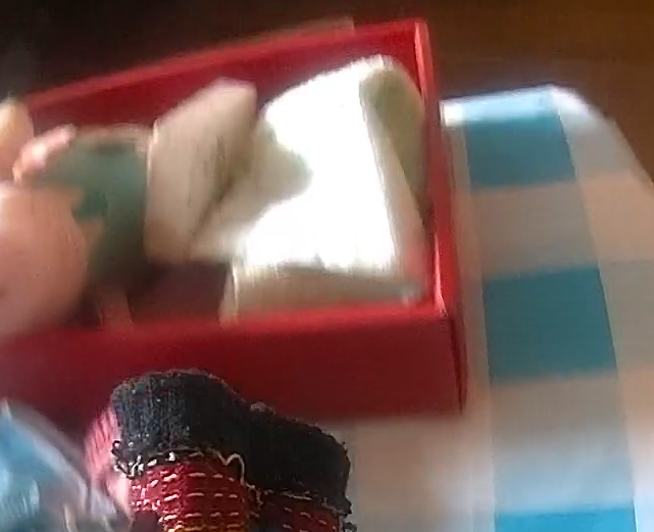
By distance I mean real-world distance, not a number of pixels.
(1) Find the distance between pixel (563,408) and pixel (307,311). Use a full sentence.
Solution: The straight-line distance between pixel (563,408) and pixel (307,311) is 114 mm.
(2) Guess how far pixel (563,408) is from the lens. Use a full sentence.
Solution: The z-distance from the camera to pixel (563,408) is 291 mm.
(3) Give me the range from the camera to pixel (80,208). Use a full sentence.
Solution: In camera coordinates, pixel (80,208) has a depth of 324 mm.
(4) Tell which is farther away: pixel (490,130) or pixel (307,311). Use a full sentence.
Solution: Measured from the camera, the farther of pixel (490,130) and pixel (307,311) is pixel (490,130).
(5) depth from camera for pixel (170,219)
Use a full sentence.
Solution: The distance from the camera to pixel (170,219) comes out to 315 mm.
(6) what is distance of pixel (574,419) to the camera
Use a full sentence.
Solution: The camera depth at pixel (574,419) is 287 mm.
